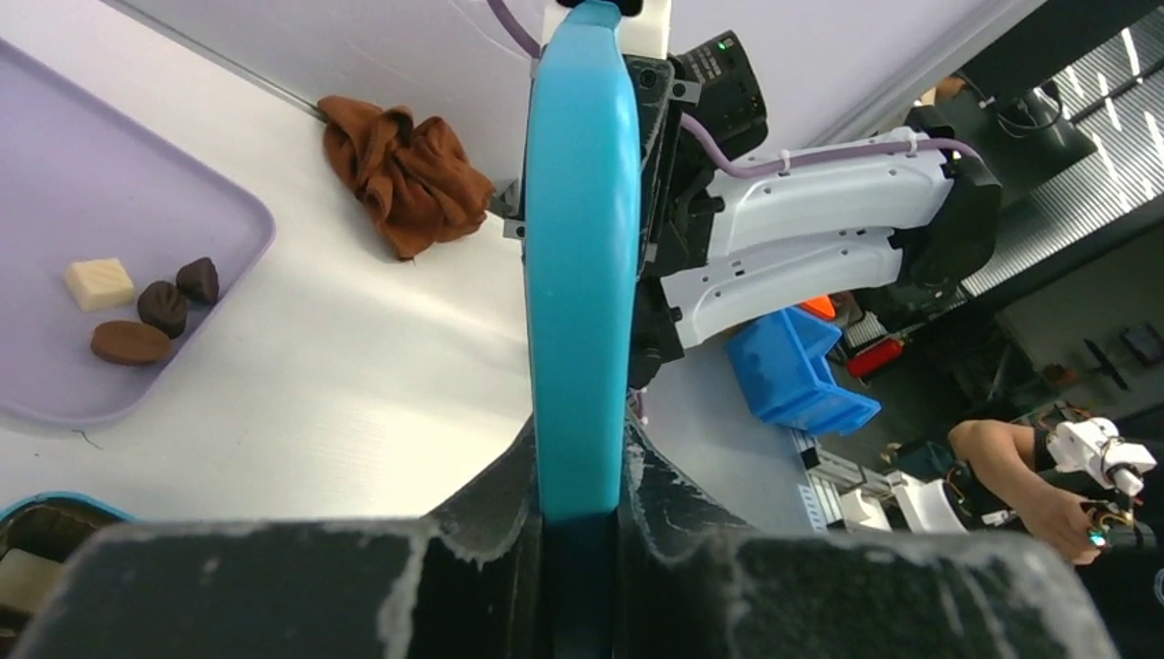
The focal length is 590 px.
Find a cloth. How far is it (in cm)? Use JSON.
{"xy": [398, 161], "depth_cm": 55.0}
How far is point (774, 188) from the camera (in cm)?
41.1
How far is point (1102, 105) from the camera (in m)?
3.772
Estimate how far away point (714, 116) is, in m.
0.340
